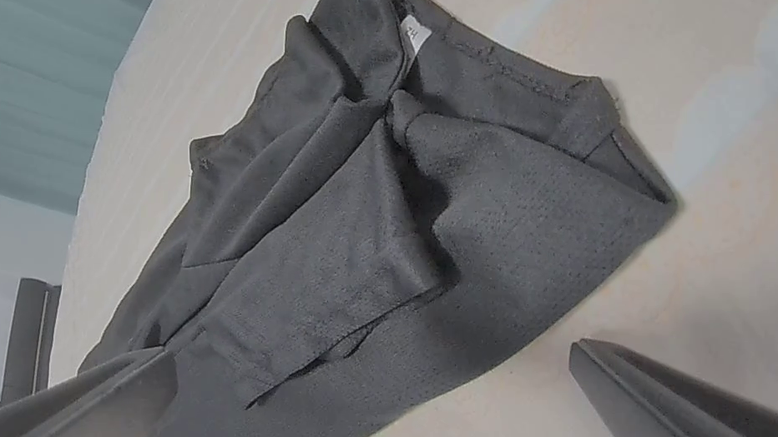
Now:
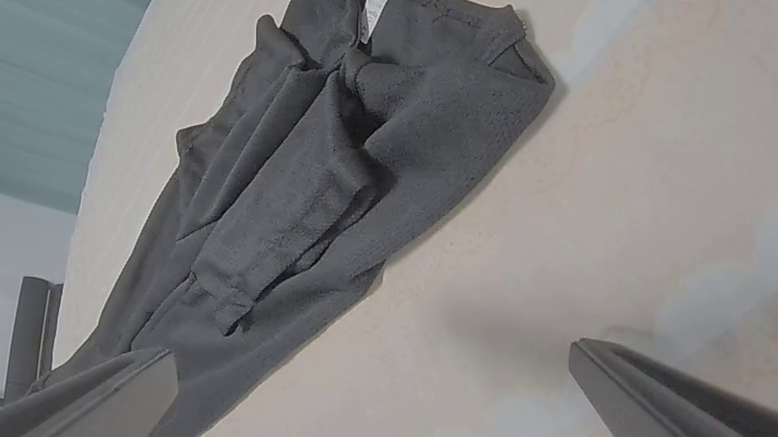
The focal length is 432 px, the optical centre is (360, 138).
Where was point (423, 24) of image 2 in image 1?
[470, 80]
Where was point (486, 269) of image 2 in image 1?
[557, 410]
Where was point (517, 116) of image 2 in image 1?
[615, 227]
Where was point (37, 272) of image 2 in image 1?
[35, 273]
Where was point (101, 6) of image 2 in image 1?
[101, 7]
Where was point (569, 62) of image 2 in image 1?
[676, 166]
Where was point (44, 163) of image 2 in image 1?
[44, 163]
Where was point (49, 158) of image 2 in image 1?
[49, 158]
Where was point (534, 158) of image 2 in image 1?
[625, 287]
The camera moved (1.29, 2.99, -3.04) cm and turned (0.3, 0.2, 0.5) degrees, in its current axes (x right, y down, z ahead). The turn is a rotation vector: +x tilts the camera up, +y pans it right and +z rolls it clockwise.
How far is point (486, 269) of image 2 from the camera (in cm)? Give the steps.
Match in image 1: (557, 410)
Lens distortion: too large to triangulate
Estimated depth ≈ 12.3 cm
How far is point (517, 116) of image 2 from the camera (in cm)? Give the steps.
Match in image 1: (615, 227)
Lens distortion: too large to triangulate
Estimated depth ≈ 12.5 cm
